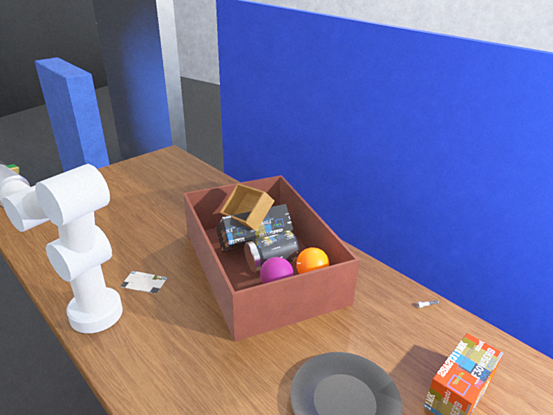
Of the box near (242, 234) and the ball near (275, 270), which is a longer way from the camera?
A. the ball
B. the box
B

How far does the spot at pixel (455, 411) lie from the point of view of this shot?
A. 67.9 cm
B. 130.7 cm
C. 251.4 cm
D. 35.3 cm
A

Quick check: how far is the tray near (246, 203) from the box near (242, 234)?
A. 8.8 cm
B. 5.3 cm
A

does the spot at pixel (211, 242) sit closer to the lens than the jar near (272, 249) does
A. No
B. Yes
A

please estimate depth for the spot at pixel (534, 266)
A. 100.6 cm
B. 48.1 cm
A

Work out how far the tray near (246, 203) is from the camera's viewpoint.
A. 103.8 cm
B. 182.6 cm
A

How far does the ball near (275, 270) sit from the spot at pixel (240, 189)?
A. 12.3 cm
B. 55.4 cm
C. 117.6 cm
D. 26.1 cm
D

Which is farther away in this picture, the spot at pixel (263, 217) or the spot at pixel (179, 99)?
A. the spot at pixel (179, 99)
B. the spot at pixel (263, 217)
A

